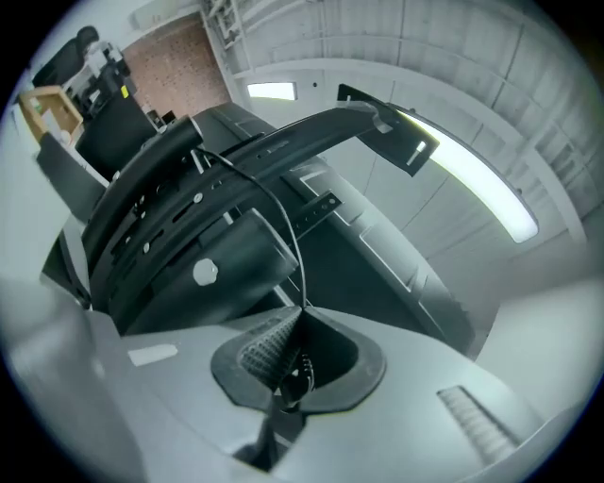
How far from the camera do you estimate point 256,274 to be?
0.238 ft

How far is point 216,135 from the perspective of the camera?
31.1 centimetres

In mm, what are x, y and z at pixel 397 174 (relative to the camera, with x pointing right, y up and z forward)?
(947, 660, 1231)

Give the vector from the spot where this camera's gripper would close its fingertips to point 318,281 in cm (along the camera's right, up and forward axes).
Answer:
(2.5, -0.5, 7.9)

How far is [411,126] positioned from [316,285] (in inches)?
12.76

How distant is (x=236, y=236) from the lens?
0.073 m

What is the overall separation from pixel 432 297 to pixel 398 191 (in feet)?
5.064

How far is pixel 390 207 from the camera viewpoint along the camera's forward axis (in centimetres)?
160.1

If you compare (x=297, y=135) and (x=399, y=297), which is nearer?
(x=297, y=135)

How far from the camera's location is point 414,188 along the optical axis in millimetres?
1168

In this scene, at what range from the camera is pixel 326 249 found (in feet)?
0.680

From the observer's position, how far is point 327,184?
27.1 centimetres

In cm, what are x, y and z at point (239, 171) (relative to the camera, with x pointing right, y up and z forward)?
(-6.9, 7.1, 13.3)

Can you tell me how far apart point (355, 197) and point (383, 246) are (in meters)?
0.111

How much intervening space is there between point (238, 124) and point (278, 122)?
2533 mm

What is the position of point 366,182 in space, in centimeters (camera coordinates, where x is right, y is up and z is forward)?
(77.8, 71.0, 165.0)

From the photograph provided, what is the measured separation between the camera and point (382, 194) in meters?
1.577

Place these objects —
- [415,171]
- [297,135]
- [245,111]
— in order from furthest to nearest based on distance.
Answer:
[245,111]
[415,171]
[297,135]

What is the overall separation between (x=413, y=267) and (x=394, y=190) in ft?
5.065

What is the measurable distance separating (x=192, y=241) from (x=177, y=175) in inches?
4.69

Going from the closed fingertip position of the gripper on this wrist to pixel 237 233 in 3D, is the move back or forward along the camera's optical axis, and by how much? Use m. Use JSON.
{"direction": "back", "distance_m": 0.033}

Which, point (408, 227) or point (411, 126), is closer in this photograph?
point (411, 126)

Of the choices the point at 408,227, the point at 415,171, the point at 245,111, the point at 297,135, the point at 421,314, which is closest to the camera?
the point at 297,135

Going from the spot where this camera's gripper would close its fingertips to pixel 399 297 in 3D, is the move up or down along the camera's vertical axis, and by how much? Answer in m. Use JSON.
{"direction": "down", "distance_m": 0.039}

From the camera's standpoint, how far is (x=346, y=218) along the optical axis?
0.788ft

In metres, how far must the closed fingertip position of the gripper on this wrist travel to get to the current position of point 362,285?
0.125

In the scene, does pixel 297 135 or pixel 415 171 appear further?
pixel 415 171
